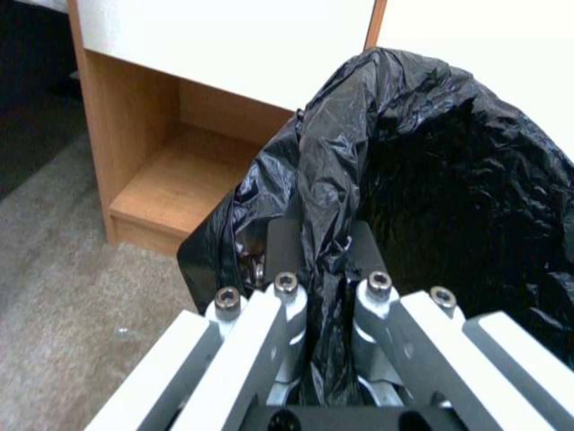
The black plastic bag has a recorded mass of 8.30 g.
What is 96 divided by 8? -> 12
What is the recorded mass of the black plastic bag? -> 8.30 g
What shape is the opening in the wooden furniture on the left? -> It is a boxy, four-sided opening.
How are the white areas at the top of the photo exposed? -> They are very bright and look washed out, especially at the top right.
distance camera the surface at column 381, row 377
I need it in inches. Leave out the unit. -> 3.7
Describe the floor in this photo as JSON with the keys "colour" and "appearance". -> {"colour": "greyish brown", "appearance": "mottled"}
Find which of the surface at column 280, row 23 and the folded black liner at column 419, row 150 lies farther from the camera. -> surface at column 280, row 23
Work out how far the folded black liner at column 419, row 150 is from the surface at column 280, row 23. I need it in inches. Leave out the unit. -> 9.4
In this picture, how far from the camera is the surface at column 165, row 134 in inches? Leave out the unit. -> 26.7
